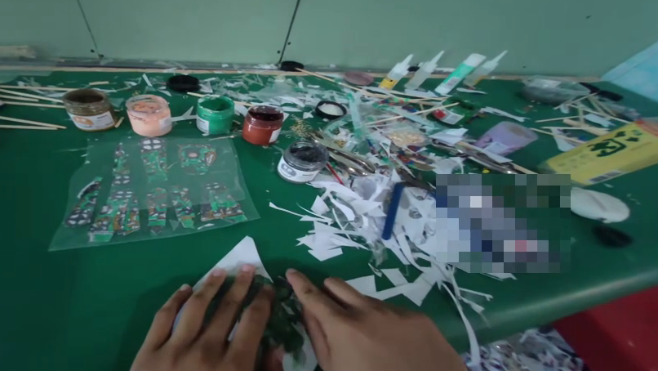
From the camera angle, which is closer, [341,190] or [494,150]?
[341,190]

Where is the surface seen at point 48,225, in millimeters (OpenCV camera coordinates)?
(-261, 54, 189)

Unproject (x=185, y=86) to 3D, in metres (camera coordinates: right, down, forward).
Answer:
(-0.244, -0.231, 0.400)

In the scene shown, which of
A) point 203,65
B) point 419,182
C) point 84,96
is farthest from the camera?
point 203,65

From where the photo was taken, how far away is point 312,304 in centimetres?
21.6

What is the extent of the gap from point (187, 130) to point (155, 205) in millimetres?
166

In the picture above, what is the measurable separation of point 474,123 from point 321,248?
0.51m

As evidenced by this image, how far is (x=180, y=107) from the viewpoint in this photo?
36.5cm

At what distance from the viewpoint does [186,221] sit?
245 mm

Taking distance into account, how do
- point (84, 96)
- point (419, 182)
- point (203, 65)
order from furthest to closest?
point (203, 65) > point (419, 182) > point (84, 96)

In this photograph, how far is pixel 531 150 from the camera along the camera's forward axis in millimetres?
614

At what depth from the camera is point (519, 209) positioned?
467mm

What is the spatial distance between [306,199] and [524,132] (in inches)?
15.64

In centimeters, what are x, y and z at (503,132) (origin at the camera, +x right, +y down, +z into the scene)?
(25.7, -11.4, 51.1)

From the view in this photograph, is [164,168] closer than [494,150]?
Yes

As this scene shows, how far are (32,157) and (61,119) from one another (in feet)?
0.29

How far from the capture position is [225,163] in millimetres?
324

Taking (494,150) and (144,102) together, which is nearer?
(144,102)

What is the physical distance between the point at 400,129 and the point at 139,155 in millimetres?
432

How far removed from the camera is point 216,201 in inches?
10.97

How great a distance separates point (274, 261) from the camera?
10.43 inches

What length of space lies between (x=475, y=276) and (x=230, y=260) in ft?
0.85

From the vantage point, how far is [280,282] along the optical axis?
0.830 feet
